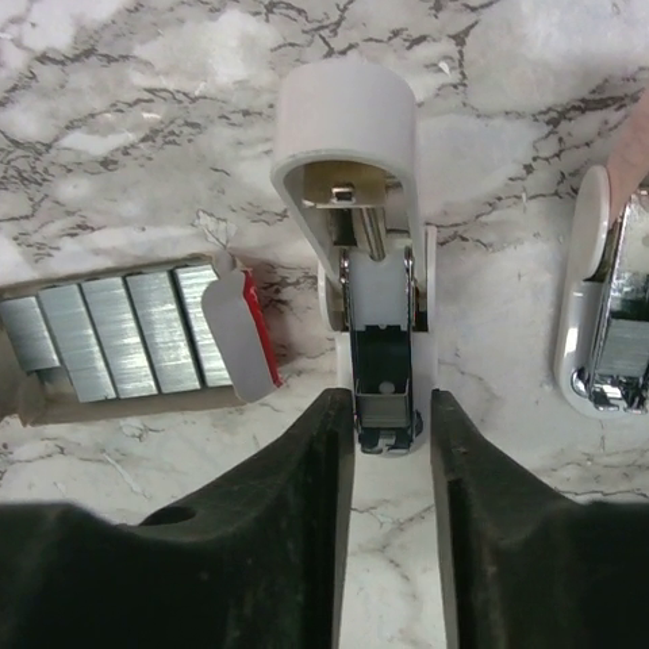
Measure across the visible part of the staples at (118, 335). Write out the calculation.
Actual size ~ 3.4 cm
Opposite edges: (101, 279), (137, 395)
Size in the image = sqrt((137 - 101)**2 + (395 - 279)**2) = 121 px
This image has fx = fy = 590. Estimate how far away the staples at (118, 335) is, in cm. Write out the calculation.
Distance = focal length * actual size / size in the image = 590 * 3.4 / 121 = 16.6 cm
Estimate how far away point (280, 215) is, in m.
0.155
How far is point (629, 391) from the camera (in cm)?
14.5
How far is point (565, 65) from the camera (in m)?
0.140
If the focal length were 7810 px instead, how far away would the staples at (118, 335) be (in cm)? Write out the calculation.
Distance = focal length * actual size / size in the image = 7810 * 3.4 / 121 = 219.5 cm
